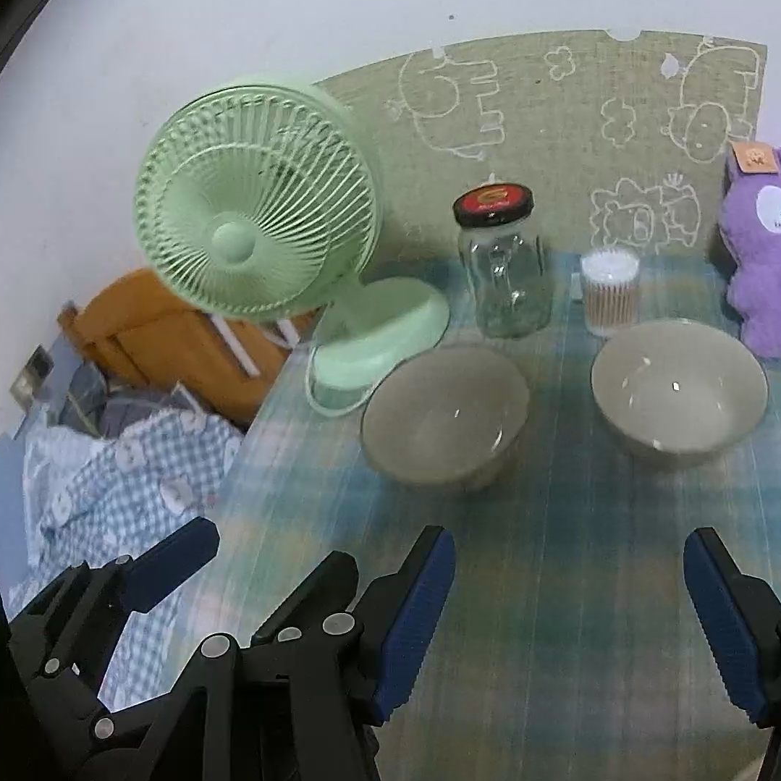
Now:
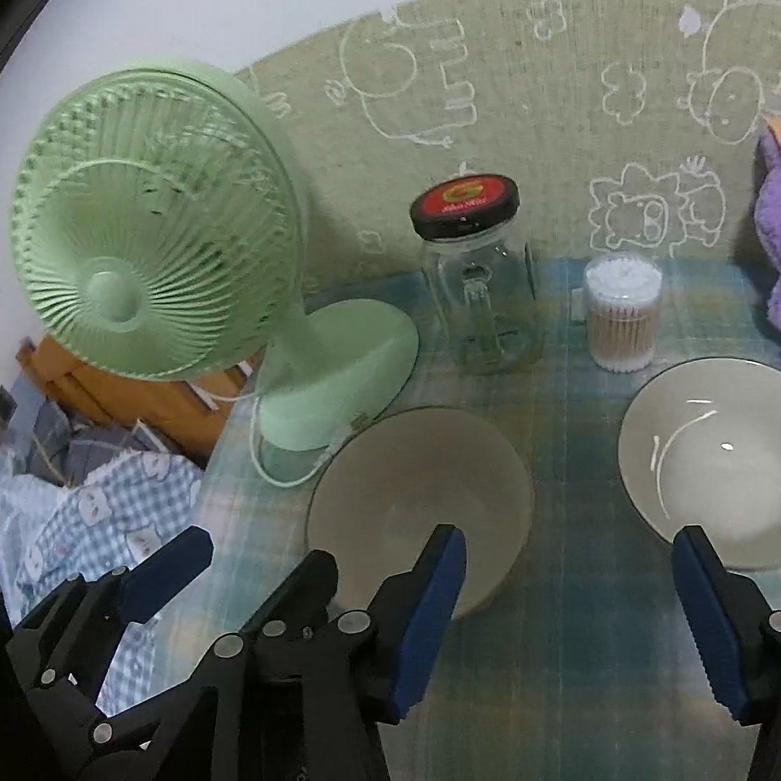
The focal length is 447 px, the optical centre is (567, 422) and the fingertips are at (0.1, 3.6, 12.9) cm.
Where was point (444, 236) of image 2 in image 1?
[477, 226]
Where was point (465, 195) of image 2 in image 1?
[494, 198]
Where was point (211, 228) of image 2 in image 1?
[319, 196]
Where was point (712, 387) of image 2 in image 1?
[669, 343]
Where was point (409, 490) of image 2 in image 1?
[439, 406]
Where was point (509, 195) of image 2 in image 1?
[526, 199]
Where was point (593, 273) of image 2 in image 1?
[588, 260]
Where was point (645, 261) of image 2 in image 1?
[632, 254]
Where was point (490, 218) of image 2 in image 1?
[512, 215]
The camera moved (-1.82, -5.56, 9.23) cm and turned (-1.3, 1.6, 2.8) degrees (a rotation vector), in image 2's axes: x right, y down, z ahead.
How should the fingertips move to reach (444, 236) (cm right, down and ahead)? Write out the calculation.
Same point in image 1: (477, 226)
Lens distortion: too large to triangulate
Estimated depth ≈ 24.5 cm
Right of the camera ≈ -7.4 cm
Down from the camera ≈ -11.2 cm
From the fingertips = (right, down, depth) − fingertips = (-7.4, -11.2, 24.5) − (0.1, 3.6, 12.9) = (-7.5, -14.8, 11.6) cm
Between the fingers? no
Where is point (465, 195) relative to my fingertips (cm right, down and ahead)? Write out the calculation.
Same point in image 1: (494, 198)
Lens distortion: too large to triangulate
Estimated depth ≈ 25.3 cm
Right of the camera ≈ -6.5 cm
Down from the camera ≈ -14.4 cm
From the fingertips = (right, down, depth) − fingertips = (-6.5, -14.4, 25.3) − (0.1, 3.6, 12.9) = (-6.6, -18.0, 12.4) cm
Between the fingers? no
